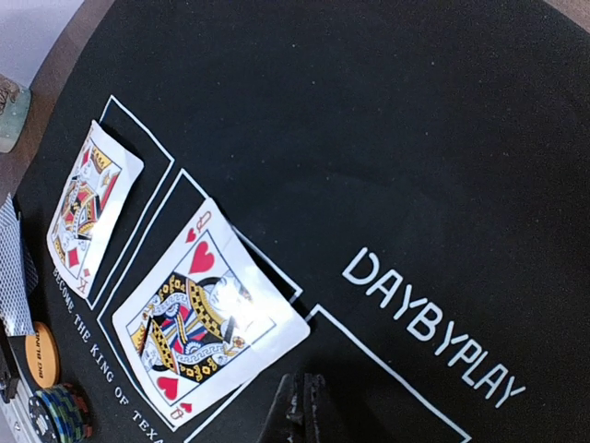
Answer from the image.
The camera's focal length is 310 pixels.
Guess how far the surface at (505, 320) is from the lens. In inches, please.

Roughly 3.0 inches.

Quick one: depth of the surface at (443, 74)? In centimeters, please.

It's about 8.7 centimeters away.

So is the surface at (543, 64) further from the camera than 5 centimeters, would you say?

Yes

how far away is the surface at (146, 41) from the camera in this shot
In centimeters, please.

It's roughly 14.1 centimeters from the lens.

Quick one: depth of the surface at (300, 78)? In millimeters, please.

It's roughly 105 millimeters from the lens.

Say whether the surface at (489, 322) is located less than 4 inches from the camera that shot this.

Yes

